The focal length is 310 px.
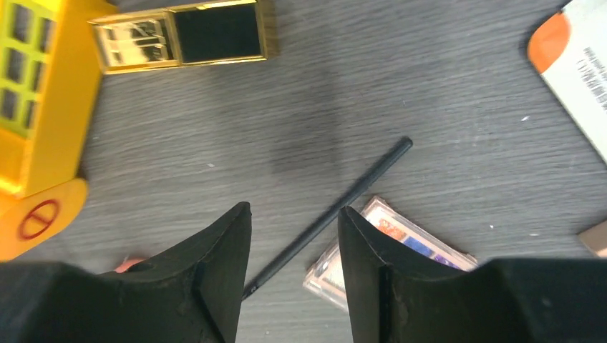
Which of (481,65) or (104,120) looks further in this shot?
(104,120)

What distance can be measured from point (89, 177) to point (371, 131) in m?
0.170

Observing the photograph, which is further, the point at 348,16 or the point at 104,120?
the point at 104,120

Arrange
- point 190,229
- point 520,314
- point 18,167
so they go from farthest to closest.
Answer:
point 190,229, point 18,167, point 520,314

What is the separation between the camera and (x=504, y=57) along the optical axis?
5.07 inches

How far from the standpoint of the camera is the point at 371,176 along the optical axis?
0.522 ft

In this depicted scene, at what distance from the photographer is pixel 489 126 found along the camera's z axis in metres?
0.141

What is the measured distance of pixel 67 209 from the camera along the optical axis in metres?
0.180

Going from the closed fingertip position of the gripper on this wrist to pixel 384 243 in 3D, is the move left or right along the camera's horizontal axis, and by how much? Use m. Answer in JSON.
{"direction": "right", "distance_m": 0.029}

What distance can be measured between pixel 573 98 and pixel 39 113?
228mm

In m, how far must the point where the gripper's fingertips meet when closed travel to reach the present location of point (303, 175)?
0.025

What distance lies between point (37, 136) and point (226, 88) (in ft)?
0.282

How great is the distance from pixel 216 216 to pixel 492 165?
151 millimetres

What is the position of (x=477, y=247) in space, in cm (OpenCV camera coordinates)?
(9.7, 3.9, 16.7)

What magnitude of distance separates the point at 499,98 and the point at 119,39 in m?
0.166

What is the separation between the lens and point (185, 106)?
159 mm

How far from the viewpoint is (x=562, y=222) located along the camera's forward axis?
0.508 feet

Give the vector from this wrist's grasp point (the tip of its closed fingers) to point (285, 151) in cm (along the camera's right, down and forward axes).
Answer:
(-0.4, -3.0, 1.2)

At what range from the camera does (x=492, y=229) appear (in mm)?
162

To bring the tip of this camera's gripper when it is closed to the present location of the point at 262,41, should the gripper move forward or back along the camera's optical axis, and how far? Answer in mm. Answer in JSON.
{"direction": "back", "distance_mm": 29}

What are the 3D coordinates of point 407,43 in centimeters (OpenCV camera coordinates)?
(4.6, -5.7, 13.2)

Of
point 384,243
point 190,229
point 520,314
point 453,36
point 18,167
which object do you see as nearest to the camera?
point 520,314

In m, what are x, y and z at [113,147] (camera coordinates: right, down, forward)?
(-0.107, -0.016, 0.177)

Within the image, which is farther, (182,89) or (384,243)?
(182,89)

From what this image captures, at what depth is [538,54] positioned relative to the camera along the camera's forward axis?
124 mm

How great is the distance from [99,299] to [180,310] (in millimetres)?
22

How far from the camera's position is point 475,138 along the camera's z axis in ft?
0.473
